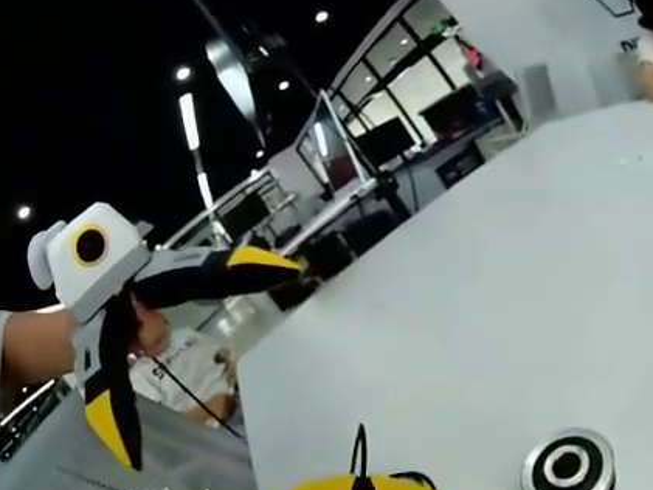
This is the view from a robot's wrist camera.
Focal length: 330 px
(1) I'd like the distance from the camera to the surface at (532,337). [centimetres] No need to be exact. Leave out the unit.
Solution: 18
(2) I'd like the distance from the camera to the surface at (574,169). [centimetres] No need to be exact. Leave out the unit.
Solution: 40
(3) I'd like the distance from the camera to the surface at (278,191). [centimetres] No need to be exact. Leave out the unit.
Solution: 457
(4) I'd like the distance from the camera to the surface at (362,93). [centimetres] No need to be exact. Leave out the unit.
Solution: 401
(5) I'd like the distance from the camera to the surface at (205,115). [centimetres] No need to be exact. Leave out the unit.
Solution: 314
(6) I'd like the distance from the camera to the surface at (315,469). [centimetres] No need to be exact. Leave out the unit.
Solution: 20
